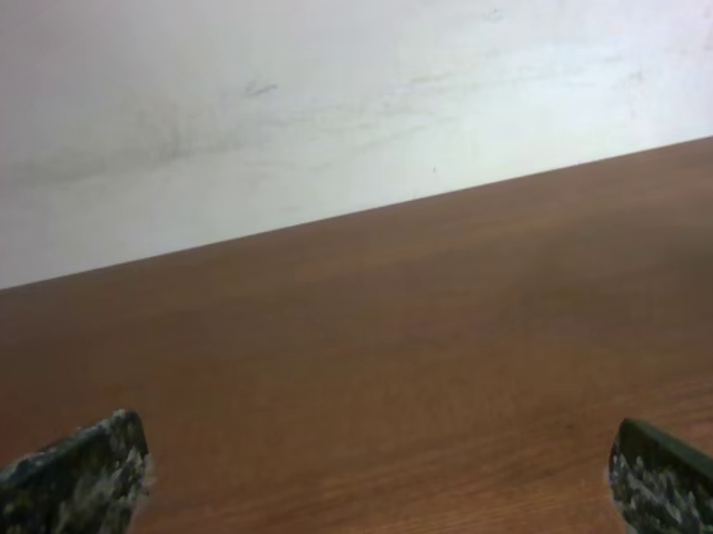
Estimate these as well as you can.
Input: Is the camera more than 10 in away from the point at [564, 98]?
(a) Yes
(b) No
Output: a
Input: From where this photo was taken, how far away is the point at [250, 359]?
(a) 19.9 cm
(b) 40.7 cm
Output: b
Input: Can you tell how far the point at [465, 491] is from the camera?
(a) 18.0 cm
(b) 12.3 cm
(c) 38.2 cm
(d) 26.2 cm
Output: d
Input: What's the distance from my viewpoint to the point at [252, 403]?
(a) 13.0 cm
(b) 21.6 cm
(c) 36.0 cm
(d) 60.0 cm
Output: c
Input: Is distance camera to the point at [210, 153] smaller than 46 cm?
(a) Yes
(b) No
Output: b
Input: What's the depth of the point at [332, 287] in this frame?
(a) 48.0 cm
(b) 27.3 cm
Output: a
